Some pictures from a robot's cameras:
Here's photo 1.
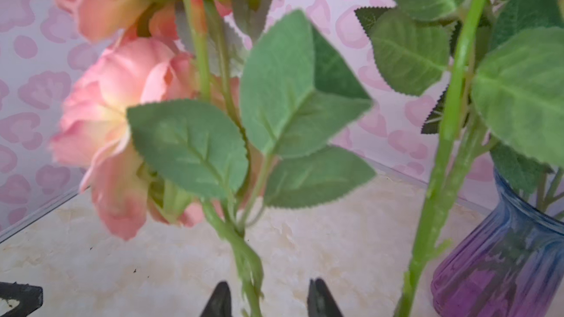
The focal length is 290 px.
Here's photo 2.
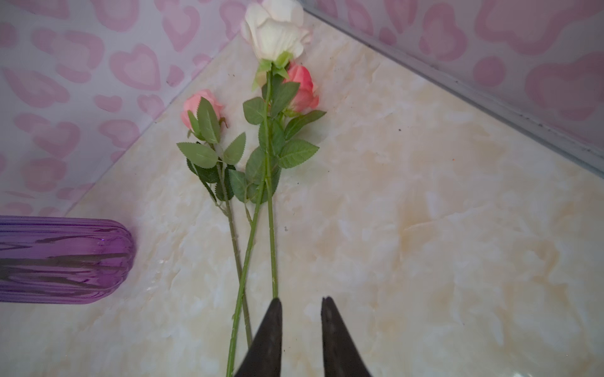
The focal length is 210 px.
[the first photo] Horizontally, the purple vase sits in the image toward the right.
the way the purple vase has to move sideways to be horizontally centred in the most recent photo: right.
